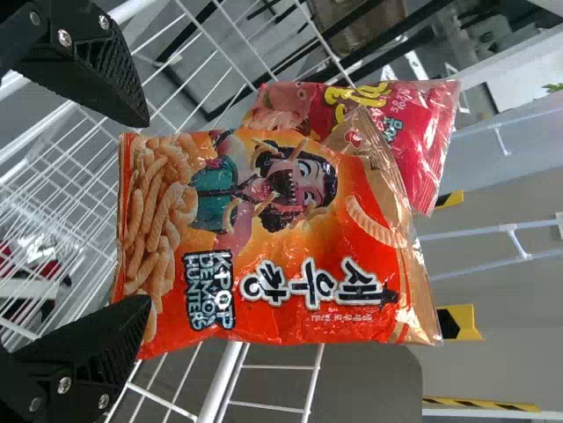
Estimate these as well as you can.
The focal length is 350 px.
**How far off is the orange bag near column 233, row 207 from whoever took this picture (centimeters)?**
Maybe 23.0 centimeters.

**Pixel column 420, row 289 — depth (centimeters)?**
22.3 centimeters or so.

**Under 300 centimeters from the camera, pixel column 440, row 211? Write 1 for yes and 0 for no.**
1

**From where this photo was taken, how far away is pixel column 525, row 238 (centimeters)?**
Roughly 131.4 centimeters.

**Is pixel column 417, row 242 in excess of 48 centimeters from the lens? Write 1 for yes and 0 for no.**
0

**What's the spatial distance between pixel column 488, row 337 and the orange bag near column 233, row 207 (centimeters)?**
Estimated: 135.1 centimeters.

